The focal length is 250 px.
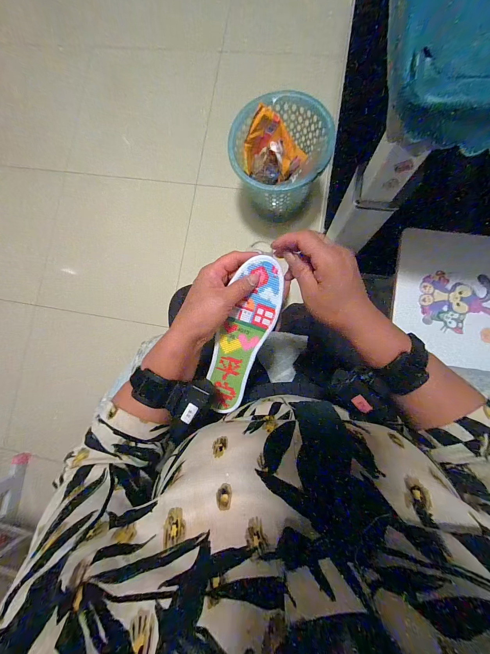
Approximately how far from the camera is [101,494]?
0.782 ft

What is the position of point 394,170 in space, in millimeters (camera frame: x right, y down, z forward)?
(249, -260, 424)

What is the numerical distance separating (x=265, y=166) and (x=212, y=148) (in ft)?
2.06

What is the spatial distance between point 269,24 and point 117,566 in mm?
1877

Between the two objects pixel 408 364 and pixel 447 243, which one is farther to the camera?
pixel 447 243

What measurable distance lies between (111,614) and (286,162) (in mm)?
1011

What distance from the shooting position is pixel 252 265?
298mm

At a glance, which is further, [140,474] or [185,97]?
[185,97]

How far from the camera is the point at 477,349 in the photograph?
1.880 ft

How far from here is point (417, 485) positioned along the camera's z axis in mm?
188

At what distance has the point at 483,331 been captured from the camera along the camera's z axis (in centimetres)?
57.7

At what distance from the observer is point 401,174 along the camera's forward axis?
43.1 centimetres

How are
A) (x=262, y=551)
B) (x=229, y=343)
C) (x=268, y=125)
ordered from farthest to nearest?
(x=268, y=125) > (x=229, y=343) > (x=262, y=551)

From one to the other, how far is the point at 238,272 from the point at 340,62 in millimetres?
1520

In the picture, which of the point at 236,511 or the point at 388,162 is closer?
the point at 236,511

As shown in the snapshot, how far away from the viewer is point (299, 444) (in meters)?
0.23

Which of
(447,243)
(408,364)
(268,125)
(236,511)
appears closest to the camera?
(236,511)

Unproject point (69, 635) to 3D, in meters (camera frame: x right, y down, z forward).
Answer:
(-0.090, 0.158, 0.131)

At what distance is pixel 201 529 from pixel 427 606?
146 millimetres

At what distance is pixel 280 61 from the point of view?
1.27m

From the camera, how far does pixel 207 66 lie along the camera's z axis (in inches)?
50.78

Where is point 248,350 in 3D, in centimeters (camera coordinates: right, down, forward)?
(0.5, 3.1, 33.0)

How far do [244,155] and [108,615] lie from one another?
3.206 ft
